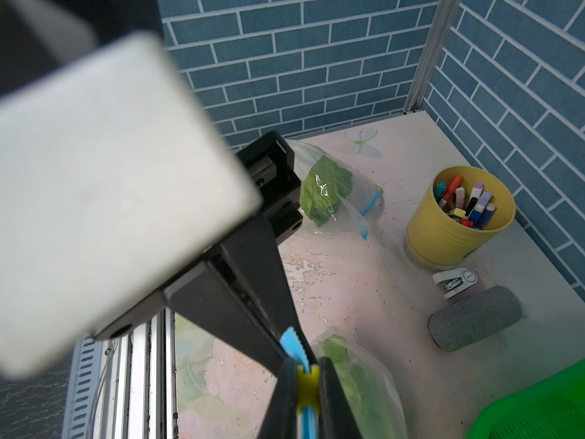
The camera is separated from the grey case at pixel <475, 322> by 0.382 m.
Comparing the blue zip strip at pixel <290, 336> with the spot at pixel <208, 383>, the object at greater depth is the spot at pixel <208, 383>.
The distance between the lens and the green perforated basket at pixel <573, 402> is 0.337 m.
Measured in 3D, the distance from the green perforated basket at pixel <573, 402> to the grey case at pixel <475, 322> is 0.157 m.
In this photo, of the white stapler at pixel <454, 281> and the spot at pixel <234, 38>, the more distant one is the spot at pixel <234, 38>.
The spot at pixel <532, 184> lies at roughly 0.475 m from the camera.
